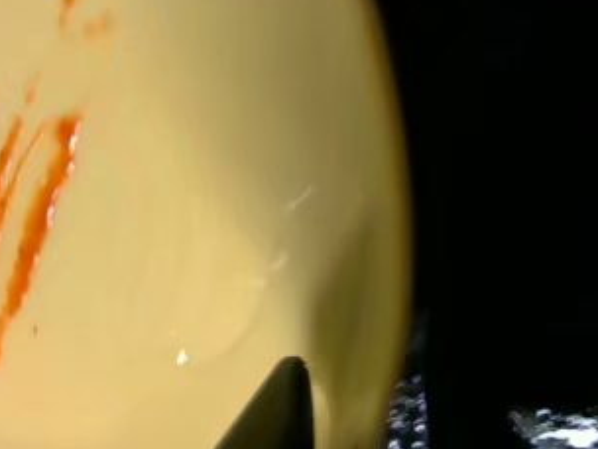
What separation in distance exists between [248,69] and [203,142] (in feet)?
0.047

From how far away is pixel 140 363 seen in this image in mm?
118

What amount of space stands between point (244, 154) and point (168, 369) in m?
0.042

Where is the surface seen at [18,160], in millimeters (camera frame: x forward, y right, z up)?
(115, -49, 11)

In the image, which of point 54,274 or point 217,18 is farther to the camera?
point 54,274

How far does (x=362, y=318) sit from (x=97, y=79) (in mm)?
56

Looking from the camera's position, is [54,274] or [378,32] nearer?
[378,32]

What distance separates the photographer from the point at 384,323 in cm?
9.6

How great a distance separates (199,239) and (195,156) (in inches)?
0.53

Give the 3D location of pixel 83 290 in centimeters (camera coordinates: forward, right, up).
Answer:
(11.8, -3.8, -1.1)

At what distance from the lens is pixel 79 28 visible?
3.97 inches

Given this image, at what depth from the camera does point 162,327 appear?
113 millimetres

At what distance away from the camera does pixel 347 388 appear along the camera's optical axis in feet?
0.331

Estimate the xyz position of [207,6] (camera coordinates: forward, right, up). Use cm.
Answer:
(9.1, -1.3, 3.1)

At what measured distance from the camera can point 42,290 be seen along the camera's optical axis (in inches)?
4.82

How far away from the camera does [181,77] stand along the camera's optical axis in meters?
0.097

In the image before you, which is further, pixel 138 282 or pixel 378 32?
pixel 138 282

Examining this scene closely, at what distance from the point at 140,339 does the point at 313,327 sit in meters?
0.034

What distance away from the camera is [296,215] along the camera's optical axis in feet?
0.318

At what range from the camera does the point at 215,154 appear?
9.9 cm
